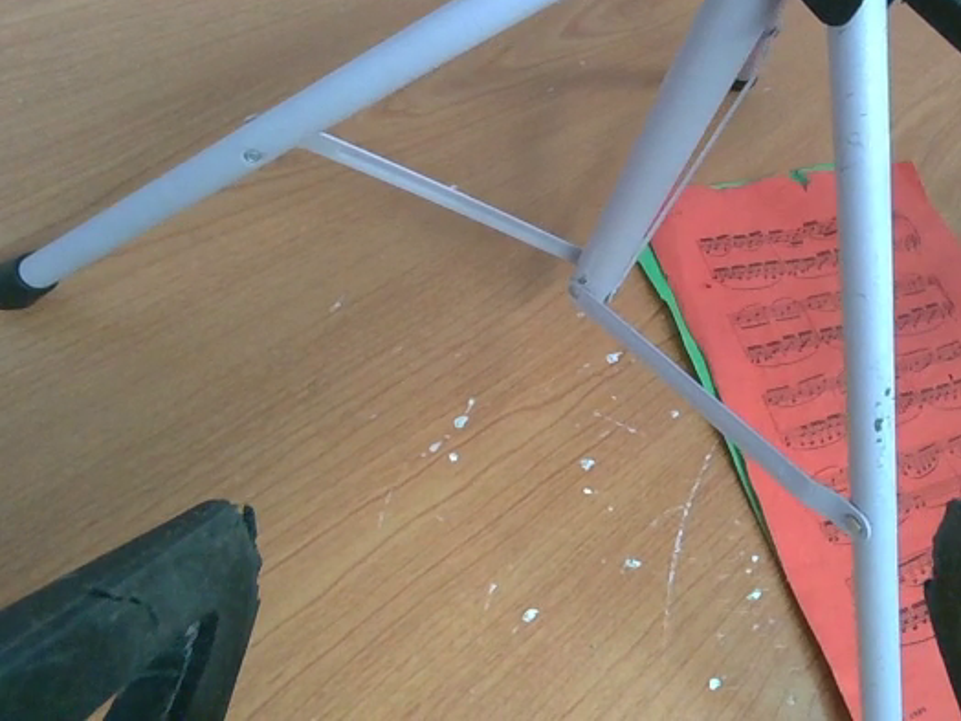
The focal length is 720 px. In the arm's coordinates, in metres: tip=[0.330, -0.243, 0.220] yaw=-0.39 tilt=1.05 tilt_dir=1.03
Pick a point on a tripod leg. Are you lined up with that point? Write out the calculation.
Tripod leg: pixel (857, 46)
Spot straight below the gripper: (442, 686)
Offset right in the picture: about 0.064 m
Offset up in the picture: about 0.117 m
Picture right, in the arm's axes = (cos(yaw), sin(yaw)) = (cos(-0.39), sin(-0.39)) = (0.925, -0.380)
Picture up, in the arm's axes = (-sin(yaw), cos(yaw)) = (0.380, 0.925)
Move = offset right * picture right + offset up * picture up = 0.064 * (0.925, -0.380) + 0.117 * (0.380, 0.925) = (0.104, 0.084) m
Target = tip + move = (0.330, -0.243) + (0.104, 0.084) = (0.434, -0.159) m
Distance to move = sqrt(0.104^2 + 0.084^2) = 0.134 m
Lined up (within 0.02 m)? 0.134 >= 0.02, so no
